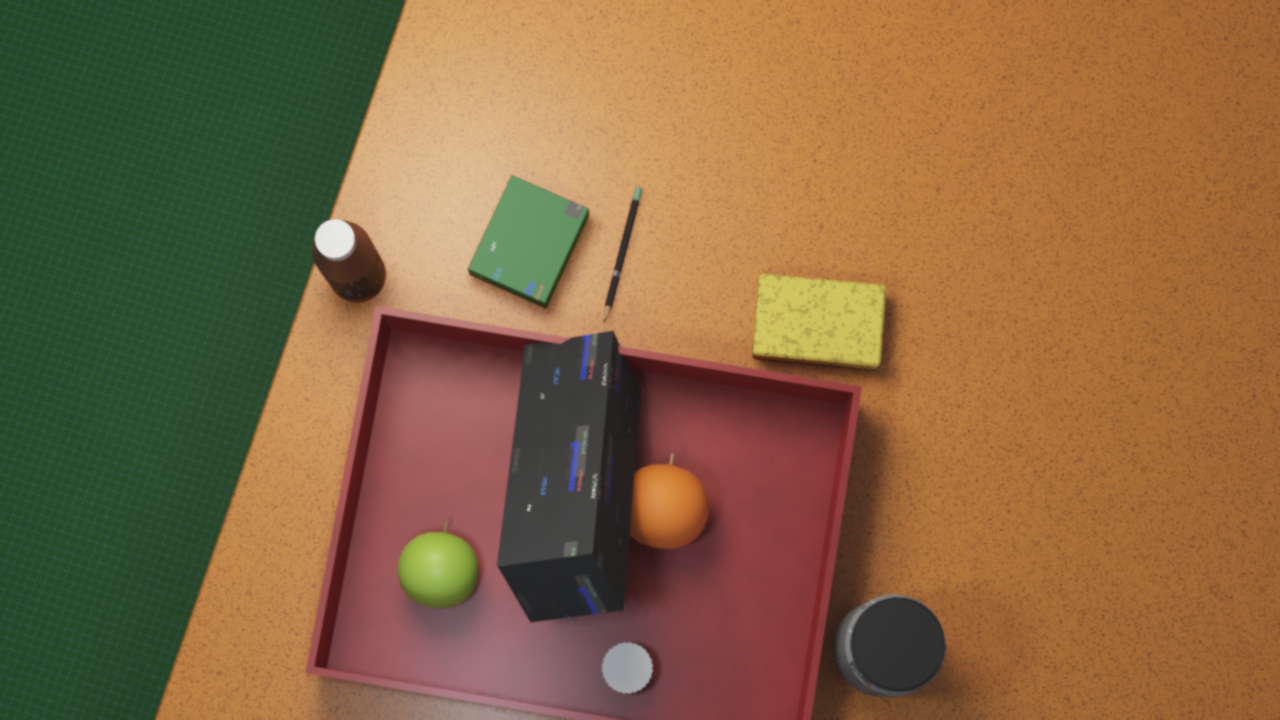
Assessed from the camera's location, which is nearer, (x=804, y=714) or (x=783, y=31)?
(x=804, y=714)

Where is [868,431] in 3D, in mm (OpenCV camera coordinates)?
(192, 60, 1837)

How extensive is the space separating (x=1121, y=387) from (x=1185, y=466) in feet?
0.277

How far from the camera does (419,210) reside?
186.7 centimetres

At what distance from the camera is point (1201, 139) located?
6.159ft

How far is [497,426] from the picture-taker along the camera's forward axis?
1.834 meters

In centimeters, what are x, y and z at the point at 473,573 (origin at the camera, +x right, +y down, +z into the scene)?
(-13.5, 17.3, 176.8)

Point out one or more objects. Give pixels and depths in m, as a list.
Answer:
- box [528,241]: 1.834 m
- jar [889,646]: 1.673 m

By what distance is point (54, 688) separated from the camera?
257.8 cm

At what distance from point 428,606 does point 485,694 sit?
0.091 meters

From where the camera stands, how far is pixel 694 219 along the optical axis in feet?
6.121

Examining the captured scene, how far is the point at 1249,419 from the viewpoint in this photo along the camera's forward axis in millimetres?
1839

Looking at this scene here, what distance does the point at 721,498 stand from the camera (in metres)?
1.825

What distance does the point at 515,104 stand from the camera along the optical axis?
6.174ft

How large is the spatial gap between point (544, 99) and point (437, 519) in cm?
37.3

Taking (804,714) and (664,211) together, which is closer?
(804,714)

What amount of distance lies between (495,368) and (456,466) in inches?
3.50
